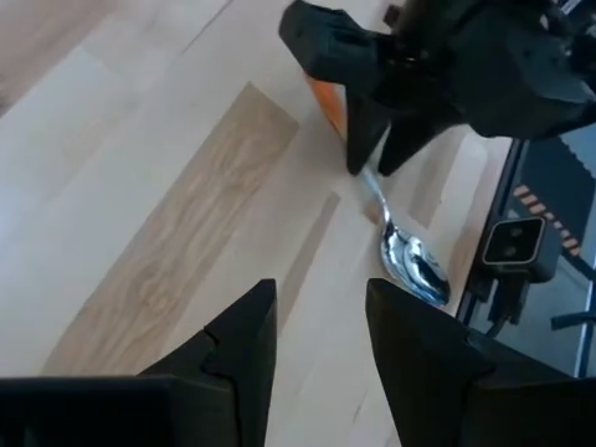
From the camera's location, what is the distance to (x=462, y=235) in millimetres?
343

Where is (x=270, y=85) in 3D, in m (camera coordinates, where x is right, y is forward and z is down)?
(-0.020, 0.279, -0.096)

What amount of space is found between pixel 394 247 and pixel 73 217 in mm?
208

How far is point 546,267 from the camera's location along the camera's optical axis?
0.30m

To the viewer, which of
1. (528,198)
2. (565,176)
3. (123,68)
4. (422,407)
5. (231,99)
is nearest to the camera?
(422,407)

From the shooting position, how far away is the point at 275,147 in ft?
0.89

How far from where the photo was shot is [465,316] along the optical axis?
32.7 cm

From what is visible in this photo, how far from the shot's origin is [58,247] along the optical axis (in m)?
0.20

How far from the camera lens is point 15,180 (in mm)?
197

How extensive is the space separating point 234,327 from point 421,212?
275 mm

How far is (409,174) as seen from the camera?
0.33 m

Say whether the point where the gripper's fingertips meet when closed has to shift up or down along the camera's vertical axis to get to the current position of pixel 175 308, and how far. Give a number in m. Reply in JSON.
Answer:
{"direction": "down", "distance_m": 0.028}

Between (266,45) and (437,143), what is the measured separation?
0.17 metres

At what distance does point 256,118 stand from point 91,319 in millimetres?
158

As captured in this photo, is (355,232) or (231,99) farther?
(355,232)

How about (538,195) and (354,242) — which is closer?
(354,242)

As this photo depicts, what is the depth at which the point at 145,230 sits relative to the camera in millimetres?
223

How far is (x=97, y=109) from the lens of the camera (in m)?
0.22

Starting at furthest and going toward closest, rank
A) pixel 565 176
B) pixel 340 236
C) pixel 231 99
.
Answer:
pixel 565 176 > pixel 340 236 > pixel 231 99

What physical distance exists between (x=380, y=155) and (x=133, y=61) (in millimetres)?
183

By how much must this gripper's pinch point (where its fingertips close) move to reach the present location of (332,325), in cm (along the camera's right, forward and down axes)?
(1.6, 15.9, 4.8)

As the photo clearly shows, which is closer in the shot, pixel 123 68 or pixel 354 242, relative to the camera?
pixel 123 68

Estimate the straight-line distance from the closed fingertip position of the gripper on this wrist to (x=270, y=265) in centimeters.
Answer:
14.8

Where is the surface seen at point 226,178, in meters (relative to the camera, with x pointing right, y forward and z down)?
(-0.045, 0.252, -0.028)

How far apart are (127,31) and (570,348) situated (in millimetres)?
2102

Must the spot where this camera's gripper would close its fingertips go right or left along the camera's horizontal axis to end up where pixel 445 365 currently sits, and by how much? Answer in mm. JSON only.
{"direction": "right", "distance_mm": 17}

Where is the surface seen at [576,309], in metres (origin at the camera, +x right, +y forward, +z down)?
(1.260, 1.836, 0.391)
